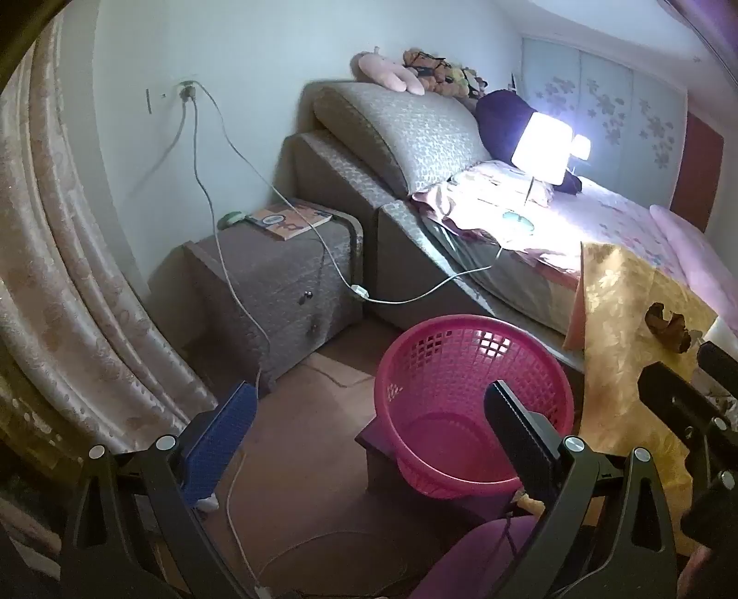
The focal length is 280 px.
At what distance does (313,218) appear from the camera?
850 mm

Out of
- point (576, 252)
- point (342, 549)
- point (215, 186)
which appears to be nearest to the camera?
point (342, 549)

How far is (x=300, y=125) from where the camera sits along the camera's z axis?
2.900 ft

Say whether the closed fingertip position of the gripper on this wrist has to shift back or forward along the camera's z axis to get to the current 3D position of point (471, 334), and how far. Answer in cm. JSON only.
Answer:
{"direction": "forward", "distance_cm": 20.3}

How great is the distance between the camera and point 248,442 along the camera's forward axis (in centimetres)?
72.7

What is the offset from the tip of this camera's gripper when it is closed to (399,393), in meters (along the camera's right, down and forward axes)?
(0.036, 0.068, 0.195)

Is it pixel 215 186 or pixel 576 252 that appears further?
pixel 215 186

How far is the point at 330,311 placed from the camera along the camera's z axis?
0.928 metres

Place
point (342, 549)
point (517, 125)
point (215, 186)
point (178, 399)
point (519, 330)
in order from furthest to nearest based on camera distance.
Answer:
point (517, 125) → point (215, 186) → point (178, 399) → point (342, 549) → point (519, 330)

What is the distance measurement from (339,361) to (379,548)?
62.4 centimetres

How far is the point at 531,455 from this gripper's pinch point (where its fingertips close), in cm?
8.0

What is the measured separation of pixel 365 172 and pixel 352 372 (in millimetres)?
665

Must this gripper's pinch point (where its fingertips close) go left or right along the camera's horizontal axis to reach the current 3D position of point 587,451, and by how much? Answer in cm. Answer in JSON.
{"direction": "right", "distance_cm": 6.5}

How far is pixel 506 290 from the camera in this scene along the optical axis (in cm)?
73.7

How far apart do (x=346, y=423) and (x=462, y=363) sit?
1.801ft

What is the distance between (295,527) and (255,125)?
47.58 inches

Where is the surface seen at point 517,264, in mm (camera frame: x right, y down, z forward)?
(406, -116, 696)

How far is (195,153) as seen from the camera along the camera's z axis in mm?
657

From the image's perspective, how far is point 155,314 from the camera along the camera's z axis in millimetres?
759

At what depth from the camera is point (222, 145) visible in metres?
0.714

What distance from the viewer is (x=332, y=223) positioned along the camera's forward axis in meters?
0.834

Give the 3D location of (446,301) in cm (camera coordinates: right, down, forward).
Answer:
(23.0, -1.6, 81.7)

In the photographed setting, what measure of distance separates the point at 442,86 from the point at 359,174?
890 mm

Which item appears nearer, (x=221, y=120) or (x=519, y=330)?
(x=519, y=330)

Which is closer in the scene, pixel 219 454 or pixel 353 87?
pixel 219 454

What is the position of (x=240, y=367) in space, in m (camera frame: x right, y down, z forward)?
(-0.450, 0.211, 0.915)

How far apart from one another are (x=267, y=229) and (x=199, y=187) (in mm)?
278
